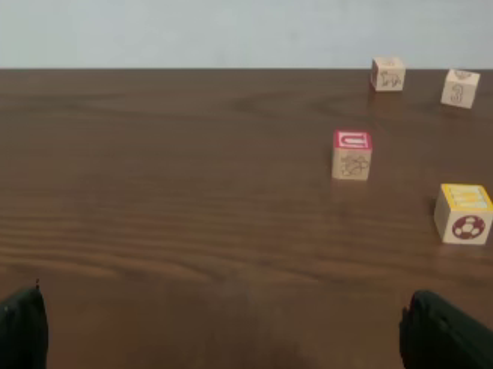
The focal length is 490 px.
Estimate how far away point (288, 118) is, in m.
0.506
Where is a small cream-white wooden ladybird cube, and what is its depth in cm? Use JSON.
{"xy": [460, 80], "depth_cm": 49.6}
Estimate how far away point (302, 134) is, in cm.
47.9
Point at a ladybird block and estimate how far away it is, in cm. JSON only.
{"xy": [465, 214], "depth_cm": 32.9}
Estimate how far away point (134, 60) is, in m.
0.626
